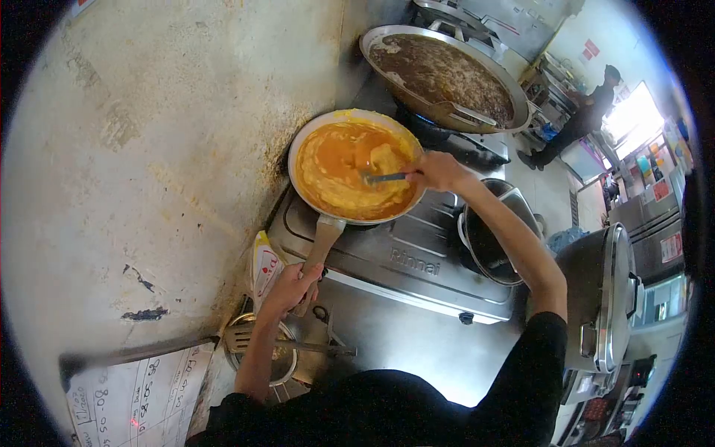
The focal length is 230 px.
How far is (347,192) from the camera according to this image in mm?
479

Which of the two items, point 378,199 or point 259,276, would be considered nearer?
point 259,276

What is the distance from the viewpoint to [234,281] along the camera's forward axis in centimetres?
44.3

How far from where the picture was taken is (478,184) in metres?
0.305

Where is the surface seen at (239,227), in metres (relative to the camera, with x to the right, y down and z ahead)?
(-0.203, 0.003, 0.393)

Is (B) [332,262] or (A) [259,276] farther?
(B) [332,262]

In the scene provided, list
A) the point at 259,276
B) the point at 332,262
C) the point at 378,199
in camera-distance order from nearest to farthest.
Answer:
1. the point at 259,276
2. the point at 378,199
3. the point at 332,262

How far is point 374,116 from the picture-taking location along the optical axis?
559mm

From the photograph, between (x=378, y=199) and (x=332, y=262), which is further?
(x=332, y=262)

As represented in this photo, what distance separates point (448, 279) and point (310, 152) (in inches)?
17.71

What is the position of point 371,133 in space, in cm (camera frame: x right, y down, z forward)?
(5.6, -23.3, 54.8)

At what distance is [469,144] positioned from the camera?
2.585 feet

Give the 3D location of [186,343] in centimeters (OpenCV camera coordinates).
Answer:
(-27.2, 19.7, 27.5)

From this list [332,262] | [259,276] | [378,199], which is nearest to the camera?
[259,276]

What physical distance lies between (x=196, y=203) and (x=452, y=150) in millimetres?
861

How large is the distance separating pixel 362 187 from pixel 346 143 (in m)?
0.133

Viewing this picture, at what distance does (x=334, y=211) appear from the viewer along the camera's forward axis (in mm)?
471

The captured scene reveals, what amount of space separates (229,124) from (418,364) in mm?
725

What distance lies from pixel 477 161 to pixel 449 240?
474mm

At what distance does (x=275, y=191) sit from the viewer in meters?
0.501

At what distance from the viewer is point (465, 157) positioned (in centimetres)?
80.1

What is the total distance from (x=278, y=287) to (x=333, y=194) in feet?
0.746

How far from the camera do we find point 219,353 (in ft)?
1.465
